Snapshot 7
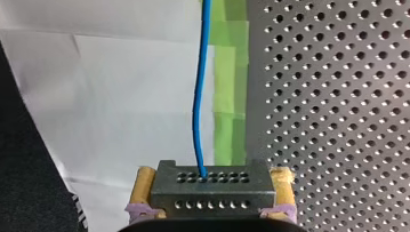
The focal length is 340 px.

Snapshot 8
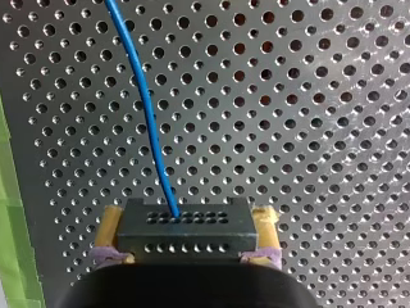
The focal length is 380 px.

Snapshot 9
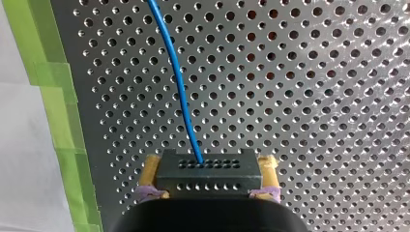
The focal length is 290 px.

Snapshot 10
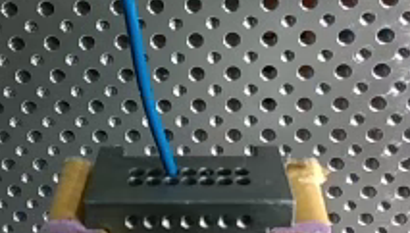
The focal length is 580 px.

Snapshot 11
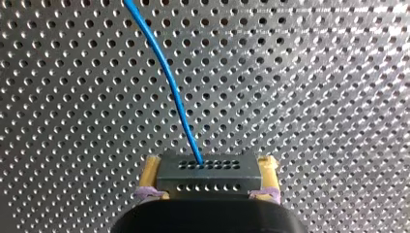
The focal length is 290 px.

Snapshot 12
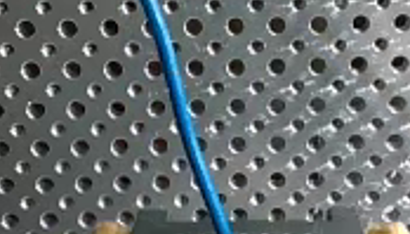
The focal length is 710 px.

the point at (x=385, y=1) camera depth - 33.8 centimetres
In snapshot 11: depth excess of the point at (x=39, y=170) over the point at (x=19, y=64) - 5.8 centimetres
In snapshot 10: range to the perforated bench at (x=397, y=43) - 30.9 centimetres
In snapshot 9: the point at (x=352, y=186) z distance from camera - 35.5 centimetres
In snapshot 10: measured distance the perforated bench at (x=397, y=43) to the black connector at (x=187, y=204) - 22.9 centimetres
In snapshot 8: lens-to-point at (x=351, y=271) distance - 37.4 centimetres
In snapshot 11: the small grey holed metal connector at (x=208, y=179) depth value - 11.4 centimetres
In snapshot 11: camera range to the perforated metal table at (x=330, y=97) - 33.9 centimetres
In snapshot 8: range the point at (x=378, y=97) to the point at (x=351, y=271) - 17.0 centimetres
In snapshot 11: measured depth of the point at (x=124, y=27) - 30.6 centimetres
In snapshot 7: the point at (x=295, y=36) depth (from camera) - 35.8 centimetres
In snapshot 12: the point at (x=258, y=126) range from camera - 36.0 centimetres
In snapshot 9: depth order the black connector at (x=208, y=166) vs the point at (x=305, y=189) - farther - the point at (x=305, y=189)
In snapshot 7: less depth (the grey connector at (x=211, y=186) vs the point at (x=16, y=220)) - the grey connector at (x=211, y=186)
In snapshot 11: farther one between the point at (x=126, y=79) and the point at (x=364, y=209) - the point at (x=364, y=209)
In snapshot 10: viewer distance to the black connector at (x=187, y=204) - 11.4 centimetres
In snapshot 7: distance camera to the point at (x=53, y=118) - 53.7 centimetres
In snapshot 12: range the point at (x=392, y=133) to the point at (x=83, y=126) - 15.5 centimetres
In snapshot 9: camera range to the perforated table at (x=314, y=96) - 30.6 centimetres
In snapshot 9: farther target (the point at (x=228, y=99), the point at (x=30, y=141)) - the point at (x=30, y=141)
